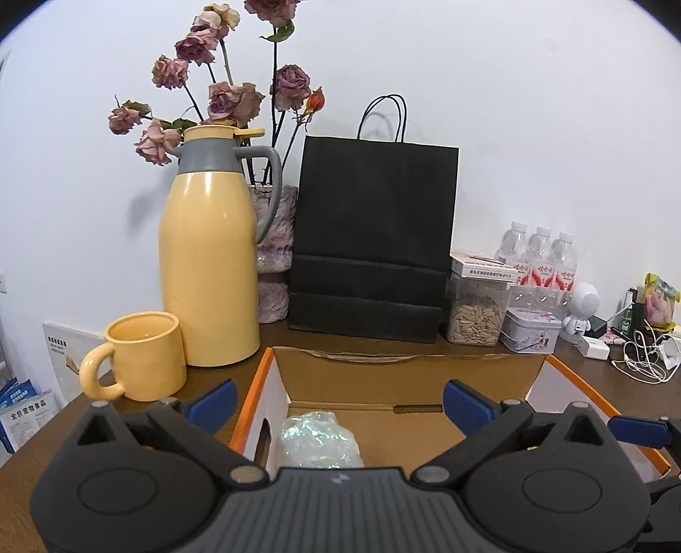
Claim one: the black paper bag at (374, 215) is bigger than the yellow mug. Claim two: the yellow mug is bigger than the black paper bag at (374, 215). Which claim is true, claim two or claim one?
claim one

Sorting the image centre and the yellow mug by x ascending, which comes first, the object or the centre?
the object

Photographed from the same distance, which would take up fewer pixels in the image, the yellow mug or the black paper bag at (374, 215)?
the yellow mug

